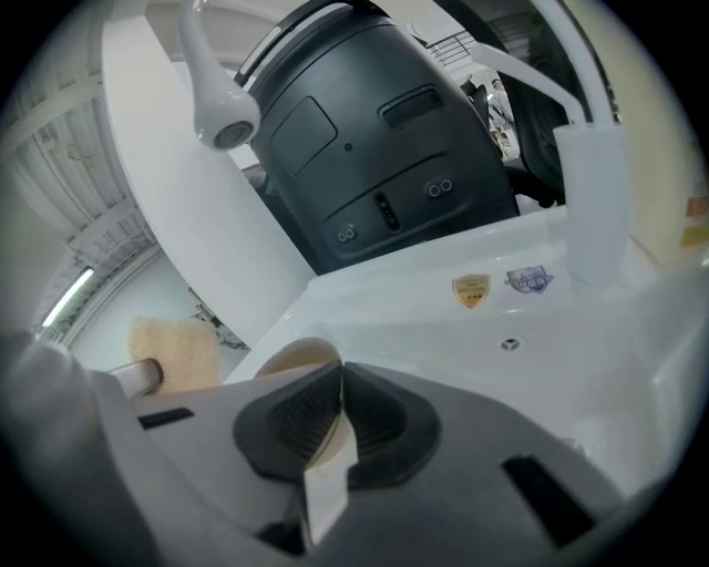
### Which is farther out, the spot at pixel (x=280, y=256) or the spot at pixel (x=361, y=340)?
spot at pixel (x=280, y=256)

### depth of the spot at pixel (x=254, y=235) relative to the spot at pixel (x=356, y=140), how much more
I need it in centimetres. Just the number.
7.3

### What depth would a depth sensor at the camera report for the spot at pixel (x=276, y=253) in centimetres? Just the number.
37.8

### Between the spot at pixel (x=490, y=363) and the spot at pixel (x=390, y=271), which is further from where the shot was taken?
spot at pixel (x=390, y=271)

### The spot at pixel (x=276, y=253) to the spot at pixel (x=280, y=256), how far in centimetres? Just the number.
1.3

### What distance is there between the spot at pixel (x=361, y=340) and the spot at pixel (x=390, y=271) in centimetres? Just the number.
10.5

